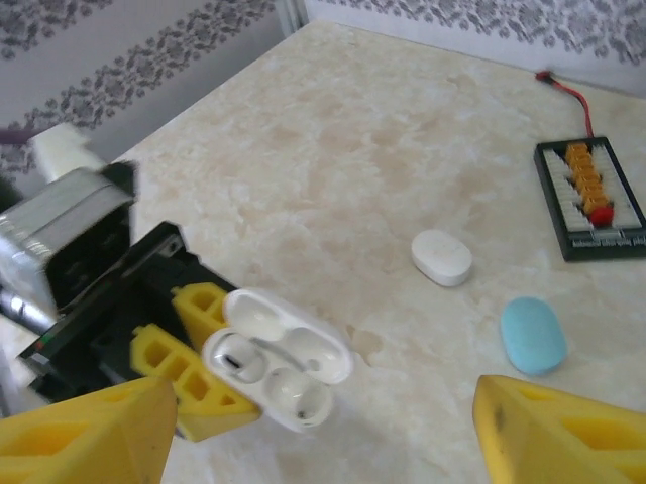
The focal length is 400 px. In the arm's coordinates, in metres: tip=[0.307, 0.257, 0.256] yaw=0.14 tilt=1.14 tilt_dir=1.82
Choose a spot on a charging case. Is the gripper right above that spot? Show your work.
Charging case: at (277, 353)
Going straight down, the gripper lands: below the image
Gap right in the image: about -0.034 m
Gap up in the image: about 0.038 m
Image right, in the arm's axes = (cos(yaw), sin(yaw)) = (cos(0.14), sin(0.14)) = (0.990, 0.140)
Image up, in the arm's axes = (-sin(yaw), cos(yaw)) = (-0.140, 0.990)
Move = gap right * image right + gap up * image up = -0.034 * (0.990, 0.140) + 0.038 * (-0.140, 0.990) = (-0.039, 0.033) m
New position = tip + move = (0.307, 0.257) + (-0.039, 0.033) = (0.268, 0.290) m
Length of the move = sqrt((-0.039)^2 + 0.033^2) = 0.051 m
Lined up (within 0.02 m)? 0.051 >= 0.02, so no
